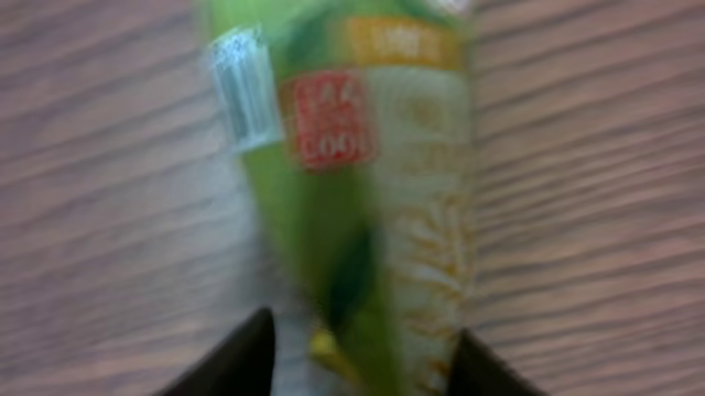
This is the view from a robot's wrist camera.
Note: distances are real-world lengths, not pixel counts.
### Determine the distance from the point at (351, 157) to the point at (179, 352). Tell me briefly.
Looks like 10.5 cm.

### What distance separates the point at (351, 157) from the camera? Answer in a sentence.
I'd say 6.5 cm.

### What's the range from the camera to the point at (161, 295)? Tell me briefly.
About 12.1 cm from the camera.

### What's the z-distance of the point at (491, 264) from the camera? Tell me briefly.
Around 12.6 cm.

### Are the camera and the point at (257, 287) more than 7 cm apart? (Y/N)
Y

